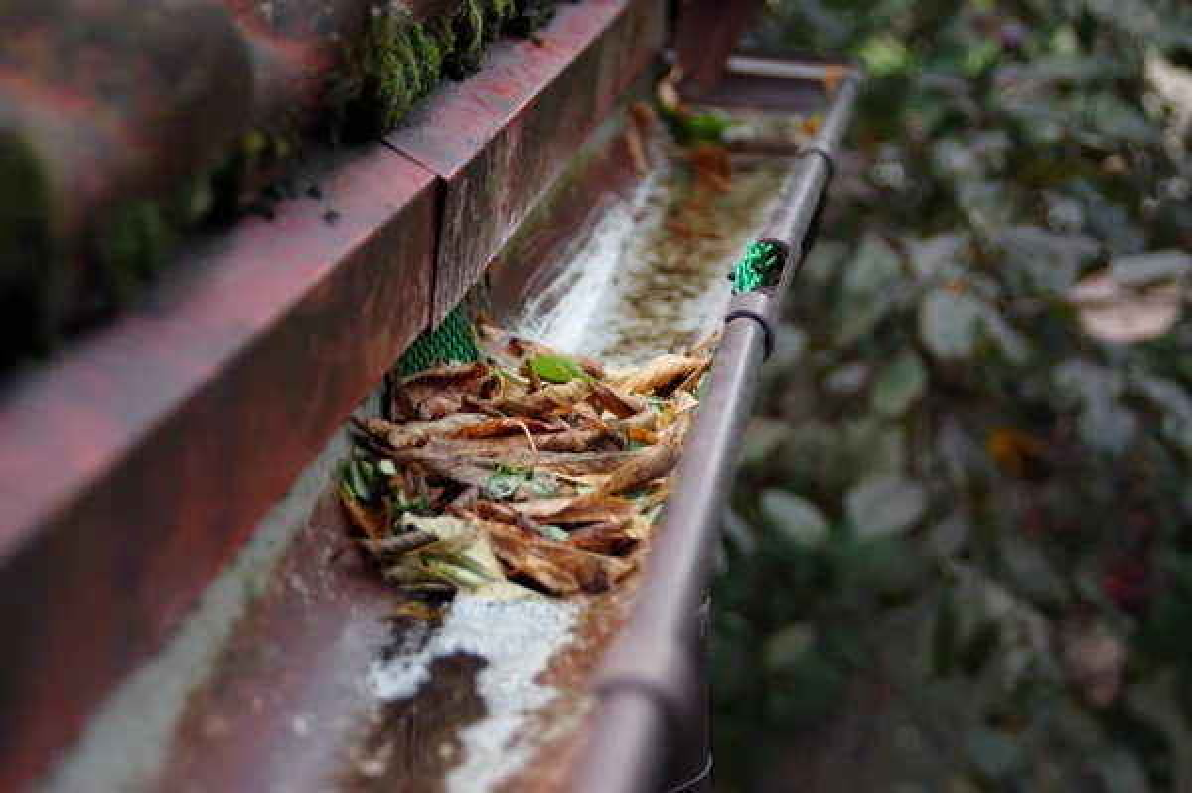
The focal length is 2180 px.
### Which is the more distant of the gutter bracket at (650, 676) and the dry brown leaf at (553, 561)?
The dry brown leaf lies farther out.

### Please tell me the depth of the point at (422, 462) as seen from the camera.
Its depth is about 30.1 inches.

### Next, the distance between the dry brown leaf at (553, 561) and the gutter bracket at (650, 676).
The distance is about 6.5 inches.

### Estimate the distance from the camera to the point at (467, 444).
About 31.1 inches from the camera.

